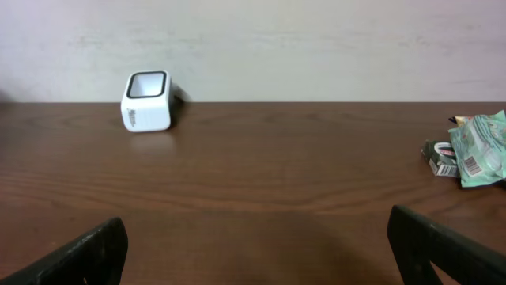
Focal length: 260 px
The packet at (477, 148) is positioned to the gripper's right.
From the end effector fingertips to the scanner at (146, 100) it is 0.432m.
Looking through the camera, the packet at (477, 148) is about 0.337m away.
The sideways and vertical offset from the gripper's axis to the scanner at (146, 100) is 0.193m to the left and 0.055m down.
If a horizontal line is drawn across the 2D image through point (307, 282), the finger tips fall above it.
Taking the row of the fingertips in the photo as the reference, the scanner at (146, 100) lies above it.
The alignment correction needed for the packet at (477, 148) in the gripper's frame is 0.299m to the right and 0.077m down.
